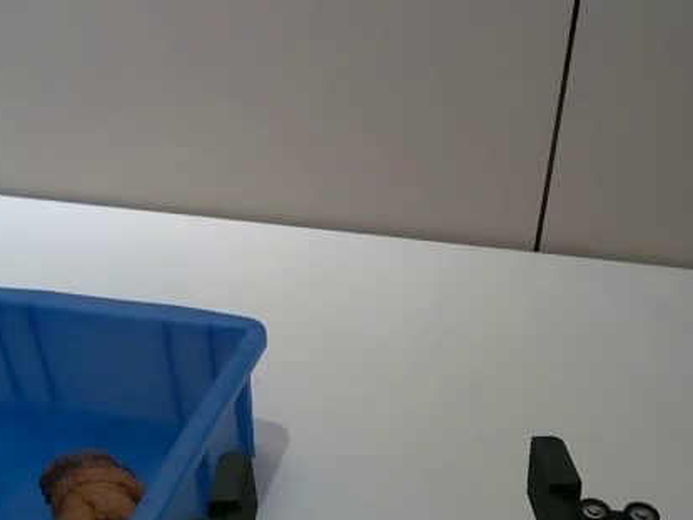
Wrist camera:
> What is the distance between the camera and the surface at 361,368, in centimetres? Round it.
41 centimetres
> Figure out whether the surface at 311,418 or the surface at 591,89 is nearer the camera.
the surface at 311,418
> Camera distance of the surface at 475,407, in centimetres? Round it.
38 centimetres
